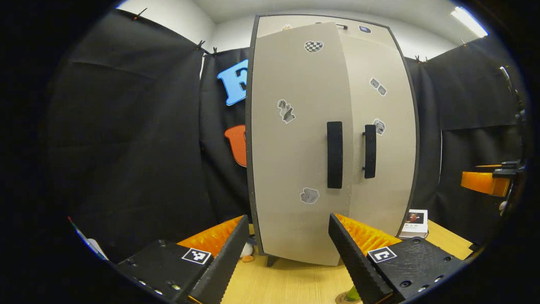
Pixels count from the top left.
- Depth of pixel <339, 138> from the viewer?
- approx. 32.0 cm
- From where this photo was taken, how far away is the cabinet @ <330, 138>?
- approx. 32.9 cm
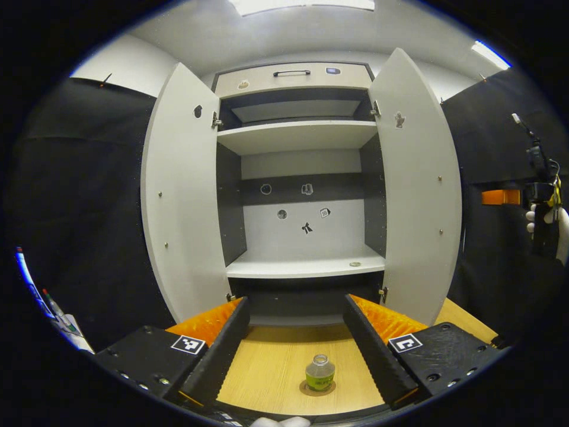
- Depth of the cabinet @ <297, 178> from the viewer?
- approx. 76.5 cm
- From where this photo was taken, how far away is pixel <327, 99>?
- approx. 55.7 cm
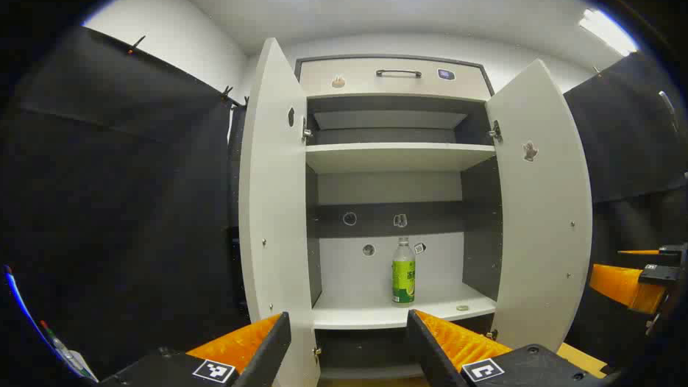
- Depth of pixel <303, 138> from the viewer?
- approx. 51.1 cm
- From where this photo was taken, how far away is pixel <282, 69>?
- approx. 33.9 cm
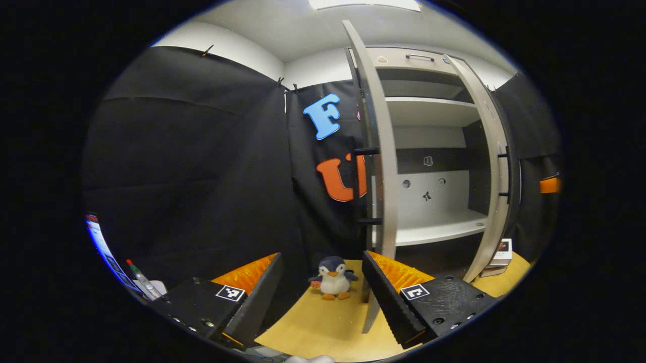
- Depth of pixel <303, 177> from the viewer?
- approx. 118.5 cm
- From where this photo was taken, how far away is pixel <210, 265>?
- approx. 52.6 cm
